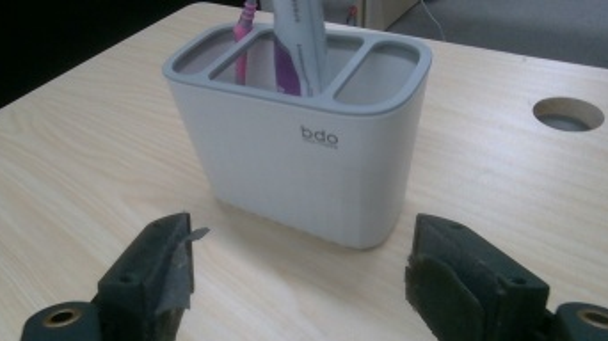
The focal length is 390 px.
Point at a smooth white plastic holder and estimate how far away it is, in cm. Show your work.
Location: (308, 160)
Edge pixels: (166, 63), (412, 153)
Apparent span = √((412 − 166)² + (153 − 63)²) = 262 px
Physical span ≈ 15.5 cm
Distance = focal length × physical span ÷ apparent span = 390 × 15.5 ÷ 262 = 23.1 cm
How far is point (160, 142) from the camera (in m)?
0.38
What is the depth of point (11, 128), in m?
0.44
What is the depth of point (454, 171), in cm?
29.7
